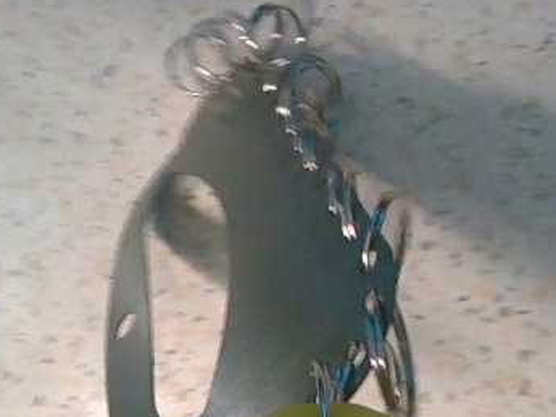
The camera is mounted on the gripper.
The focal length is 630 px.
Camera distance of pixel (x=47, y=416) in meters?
0.225
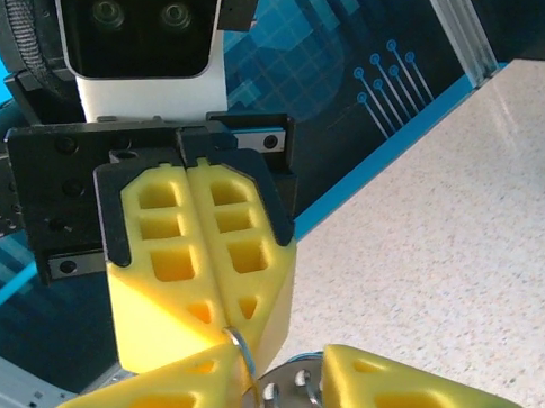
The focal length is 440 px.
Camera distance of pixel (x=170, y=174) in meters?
0.131
